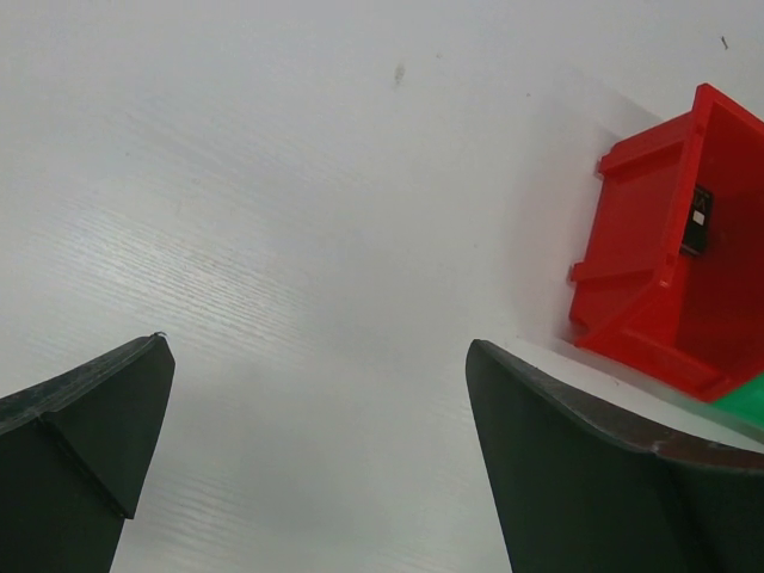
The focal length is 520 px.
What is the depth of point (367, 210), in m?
0.326
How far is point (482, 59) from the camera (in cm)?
36.5
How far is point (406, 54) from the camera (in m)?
0.345
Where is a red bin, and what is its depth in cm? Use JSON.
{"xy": [689, 281], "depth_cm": 40.5}
